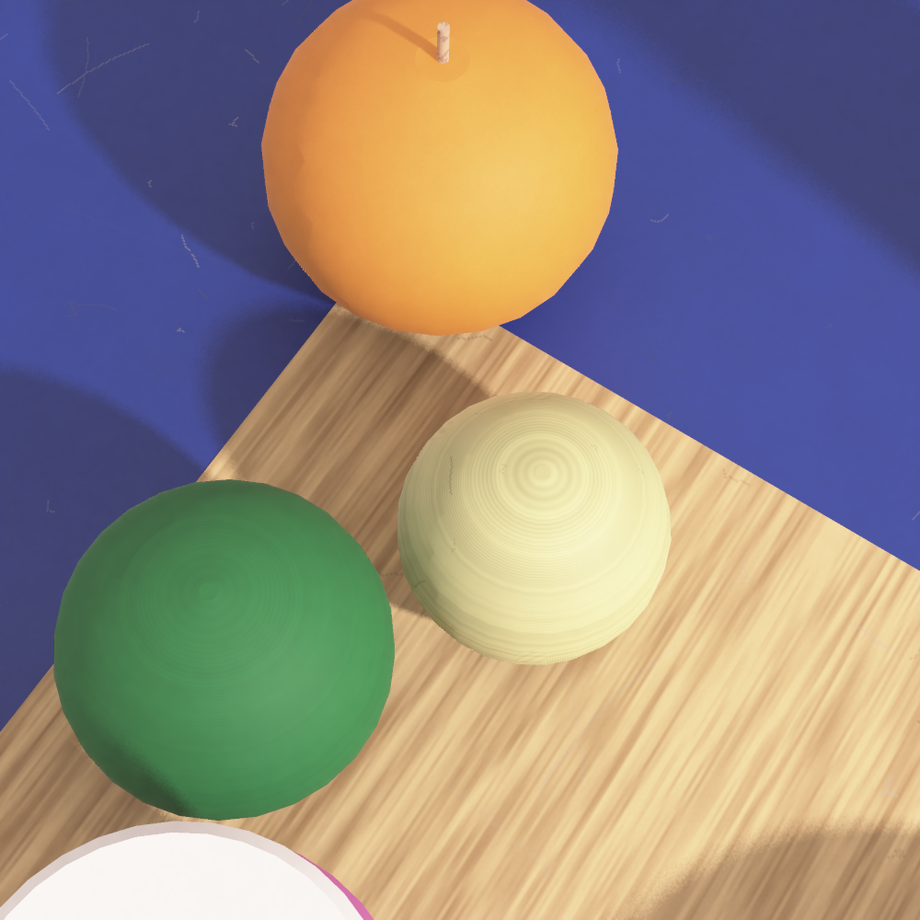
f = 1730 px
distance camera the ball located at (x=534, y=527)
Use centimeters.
33.2 cm.
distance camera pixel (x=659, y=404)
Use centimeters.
40.5 cm.
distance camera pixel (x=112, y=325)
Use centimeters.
40.9 cm.
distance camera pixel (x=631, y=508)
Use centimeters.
33.9 cm.
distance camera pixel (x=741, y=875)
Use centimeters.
36.1 cm.
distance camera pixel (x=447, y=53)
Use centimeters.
35.1 cm.
